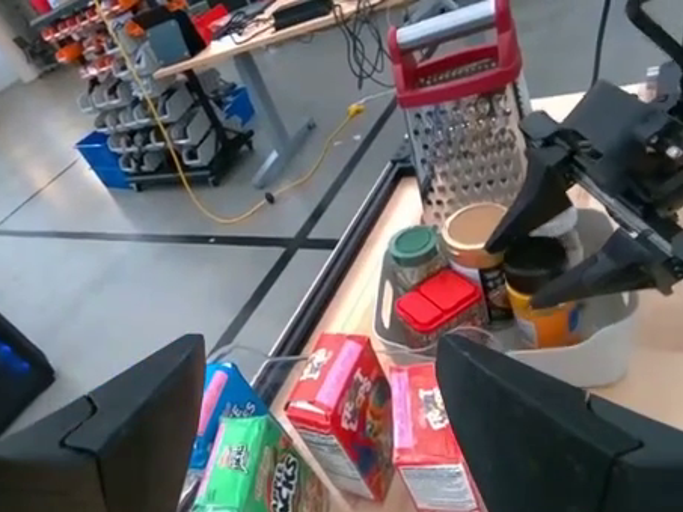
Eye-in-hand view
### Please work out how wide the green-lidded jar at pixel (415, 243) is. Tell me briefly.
Around 0.041 m across.

